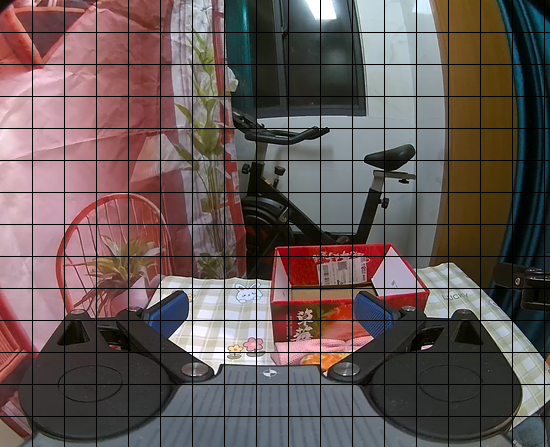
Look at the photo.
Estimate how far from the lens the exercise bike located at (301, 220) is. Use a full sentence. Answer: The exercise bike located at (301, 220) lies at roughly 129.8 cm from the camera.
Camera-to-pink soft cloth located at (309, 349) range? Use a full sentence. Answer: The distance from the camera to the pink soft cloth located at (309, 349) is 44.1 cm.
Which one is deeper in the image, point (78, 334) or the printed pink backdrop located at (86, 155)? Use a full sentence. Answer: When the printed pink backdrop located at (86, 155) and point (78, 334) are compared by camera distance, the farther is the printed pink backdrop located at (86, 155).
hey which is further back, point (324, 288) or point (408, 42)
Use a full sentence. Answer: Comparing how far point (324, 288) and point (408, 42) are from the camera, the farther is point (408, 42).
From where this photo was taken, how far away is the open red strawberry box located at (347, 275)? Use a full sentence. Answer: The depth of the open red strawberry box located at (347, 275) is 65.8 cm.
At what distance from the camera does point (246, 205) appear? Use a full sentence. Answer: The z-distance from the camera to point (246, 205) is 132.8 cm.
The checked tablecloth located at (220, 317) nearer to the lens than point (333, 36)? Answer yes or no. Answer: Yes
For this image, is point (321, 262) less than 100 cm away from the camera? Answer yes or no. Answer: Yes
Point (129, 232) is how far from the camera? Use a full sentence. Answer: From where the picture was taken, point (129, 232) is about 61.8 cm away.
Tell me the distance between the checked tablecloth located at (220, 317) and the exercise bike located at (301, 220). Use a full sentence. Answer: The checked tablecloth located at (220, 317) and the exercise bike located at (301, 220) are 80.1 cm apart.
